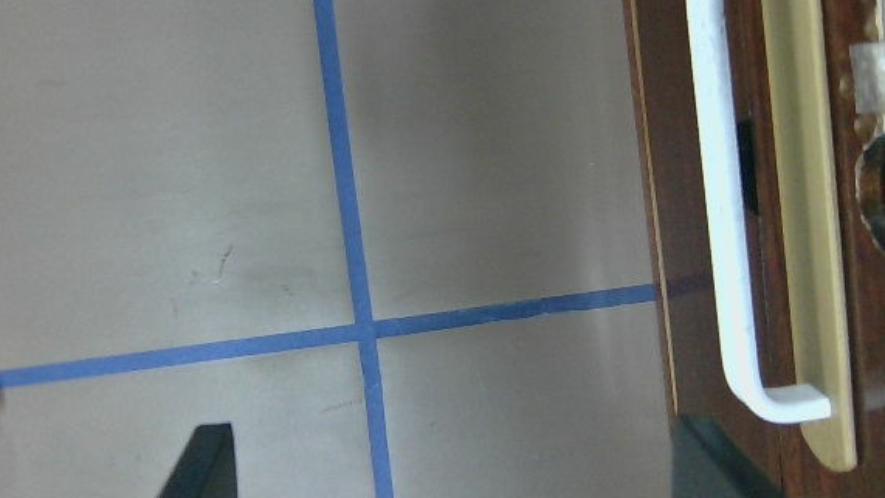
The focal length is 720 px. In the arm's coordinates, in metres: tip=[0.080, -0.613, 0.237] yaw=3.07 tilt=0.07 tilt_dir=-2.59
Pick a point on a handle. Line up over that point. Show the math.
Handle: at (794, 404)
Going straight down, the gripper lands at: (395, 252)
Gap right in the image ≈ 0.128 m
Gap up in the image ≈ -0.029 m
Image right, in the arm's axes = (cos(yaw), sin(yaw)) = (cos(3.07), sin(3.07)) = (-0.997, 0.072)
Image up, in the arm's axes = (-sin(yaw), cos(yaw)) = (-0.072, -0.997)
Move = gap right × image right + gap up × image up = 0.128 × (-0.997, 0.072) + (-0.029) × (-0.072, -0.997) = (-0.126, 0.038) m
New position = tip + move = (0.080, -0.613) + (-0.126, 0.038) = (-0.046, -0.575) m
Length of the move = √((-0.126)² + 0.038²) = 0.132 m
Lined up to begin with (within 0.02 m)? 0.132 ≥ 0.02, so no
